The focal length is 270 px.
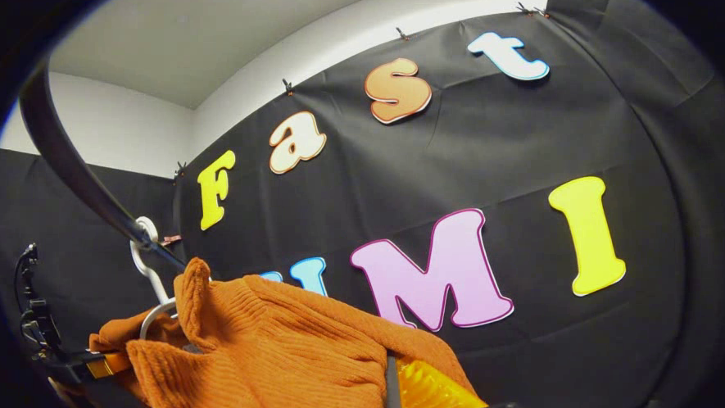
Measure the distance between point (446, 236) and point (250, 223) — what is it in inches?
25.73

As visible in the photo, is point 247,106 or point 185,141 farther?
point 185,141

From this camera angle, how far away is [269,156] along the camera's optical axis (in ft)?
2.95

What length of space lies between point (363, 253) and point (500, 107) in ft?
1.92

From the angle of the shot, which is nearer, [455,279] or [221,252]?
[455,279]

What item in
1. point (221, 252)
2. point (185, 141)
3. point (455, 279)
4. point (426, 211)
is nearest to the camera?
point (455, 279)

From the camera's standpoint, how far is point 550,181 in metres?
0.50

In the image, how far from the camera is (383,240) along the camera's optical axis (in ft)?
2.12

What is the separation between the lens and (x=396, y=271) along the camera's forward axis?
611mm

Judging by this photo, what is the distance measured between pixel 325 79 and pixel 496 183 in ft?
2.47

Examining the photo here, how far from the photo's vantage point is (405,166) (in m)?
0.68

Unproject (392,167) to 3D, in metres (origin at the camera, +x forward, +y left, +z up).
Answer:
(0.692, -0.080, 0.111)

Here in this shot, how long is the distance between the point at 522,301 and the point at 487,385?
0.26 metres

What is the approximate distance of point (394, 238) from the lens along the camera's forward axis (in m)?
0.64

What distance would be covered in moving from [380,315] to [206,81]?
2.47 meters

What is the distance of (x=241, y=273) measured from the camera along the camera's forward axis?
832 mm

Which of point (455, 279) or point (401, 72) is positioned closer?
point (455, 279)

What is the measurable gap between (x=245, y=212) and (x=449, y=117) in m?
0.76

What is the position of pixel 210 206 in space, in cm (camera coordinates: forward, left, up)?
(98.0, 64.7, 0.3)

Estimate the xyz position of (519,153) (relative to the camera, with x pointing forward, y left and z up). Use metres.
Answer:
(0.549, -0.381, 0.149)

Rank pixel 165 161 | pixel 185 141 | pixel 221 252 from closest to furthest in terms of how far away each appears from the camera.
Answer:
1. pixel 221 252
2. pixel 165 161
3. pixel 185 141

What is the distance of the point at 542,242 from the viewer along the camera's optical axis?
1.552 feet

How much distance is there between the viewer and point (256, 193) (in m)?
0.88
